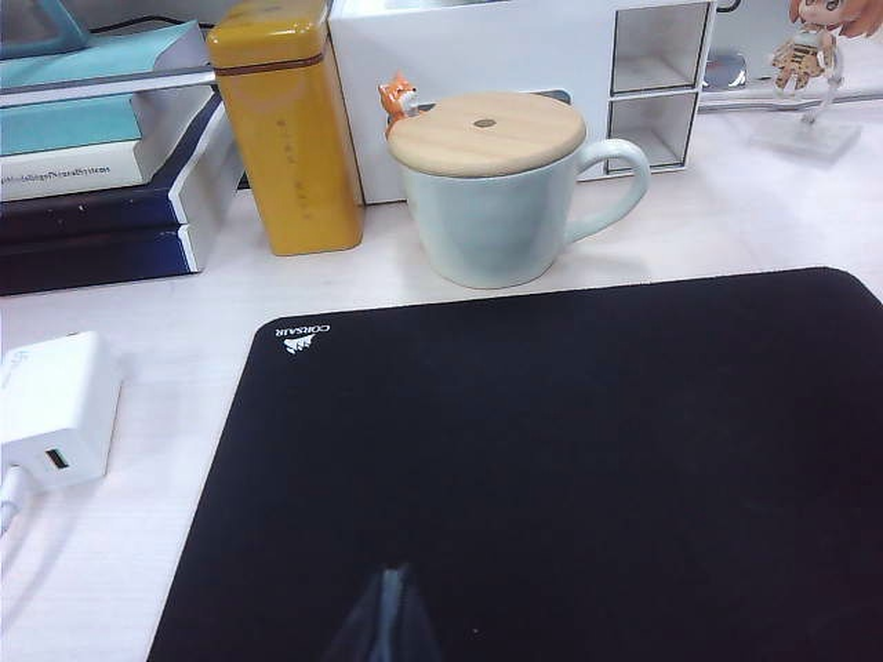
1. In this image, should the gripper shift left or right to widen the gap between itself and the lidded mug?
Left.
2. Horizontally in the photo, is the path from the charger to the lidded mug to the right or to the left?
Right.
